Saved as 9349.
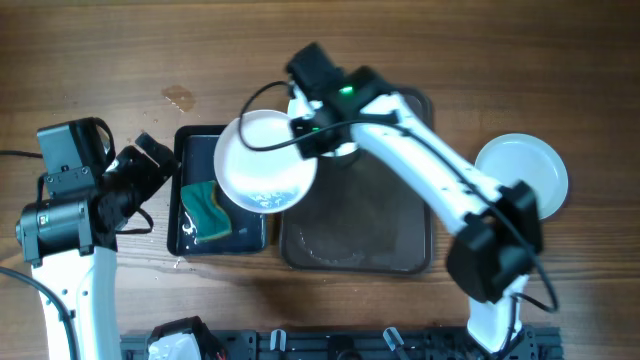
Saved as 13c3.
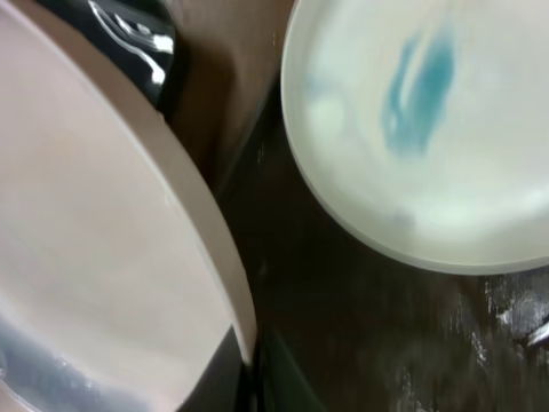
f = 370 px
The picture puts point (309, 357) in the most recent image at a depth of nine inches.
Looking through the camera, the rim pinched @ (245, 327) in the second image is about three inches away.
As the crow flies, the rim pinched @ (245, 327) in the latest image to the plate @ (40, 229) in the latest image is three inches.
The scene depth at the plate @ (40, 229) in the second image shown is four inches.
